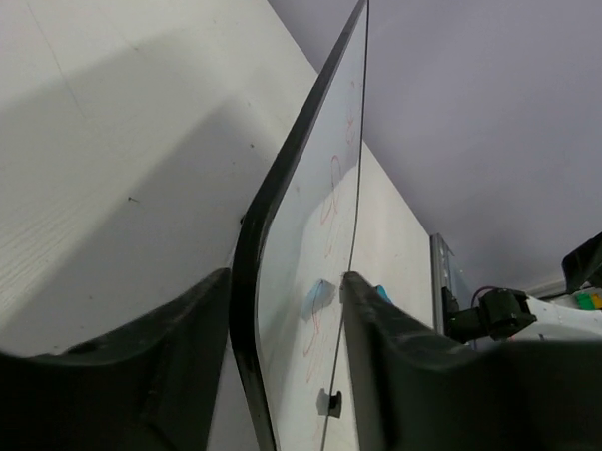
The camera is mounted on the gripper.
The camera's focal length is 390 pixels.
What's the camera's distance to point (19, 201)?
24.3 cm
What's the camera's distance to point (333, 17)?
78.3 cm
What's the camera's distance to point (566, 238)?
95.1 cm
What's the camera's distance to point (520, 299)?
74.4 cm
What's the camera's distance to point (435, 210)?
98.4 cm
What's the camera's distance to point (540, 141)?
83.5 cm
